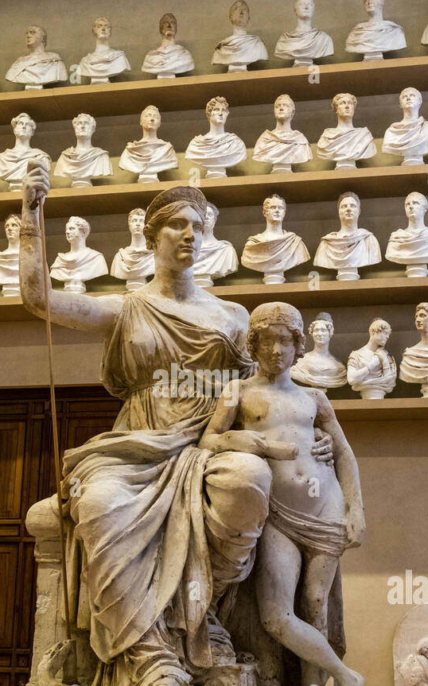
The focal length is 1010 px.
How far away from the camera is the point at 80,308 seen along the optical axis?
344cm

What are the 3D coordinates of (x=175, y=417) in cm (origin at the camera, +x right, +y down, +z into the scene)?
(-13, 26, 343)

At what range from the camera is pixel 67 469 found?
3336mm

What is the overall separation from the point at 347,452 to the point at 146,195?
509 centimetres

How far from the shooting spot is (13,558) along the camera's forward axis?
796 cm

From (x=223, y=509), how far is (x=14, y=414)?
5.61m

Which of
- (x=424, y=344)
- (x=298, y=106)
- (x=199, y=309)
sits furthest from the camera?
(x=298, y=106)

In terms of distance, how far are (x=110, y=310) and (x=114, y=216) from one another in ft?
17.0

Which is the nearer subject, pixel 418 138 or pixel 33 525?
pixel 33 525

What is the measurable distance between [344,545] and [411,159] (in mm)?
5074

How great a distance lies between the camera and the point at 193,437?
3.33m

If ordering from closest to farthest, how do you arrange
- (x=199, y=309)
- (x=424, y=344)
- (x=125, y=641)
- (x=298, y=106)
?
1. (x=125, y=641)
2. (x=199, y=309)
3. (x=424, y=344)
4. (x=298, y=106)

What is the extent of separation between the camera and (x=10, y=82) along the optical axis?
9029 mm

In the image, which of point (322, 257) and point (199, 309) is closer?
point (199, 309)

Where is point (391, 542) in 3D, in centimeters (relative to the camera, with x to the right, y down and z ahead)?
(128, 144, 720)

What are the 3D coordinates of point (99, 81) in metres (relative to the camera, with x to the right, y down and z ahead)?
(-0.95, -2.18, 8.57)

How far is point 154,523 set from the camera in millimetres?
2983

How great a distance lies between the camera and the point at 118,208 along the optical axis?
843cm

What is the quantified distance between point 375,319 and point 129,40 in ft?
11.5

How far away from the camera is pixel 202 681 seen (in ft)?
9.66

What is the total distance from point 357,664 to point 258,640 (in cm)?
408

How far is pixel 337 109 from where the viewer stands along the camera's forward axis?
792 centimetres

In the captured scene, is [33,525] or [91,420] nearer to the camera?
[33,525]
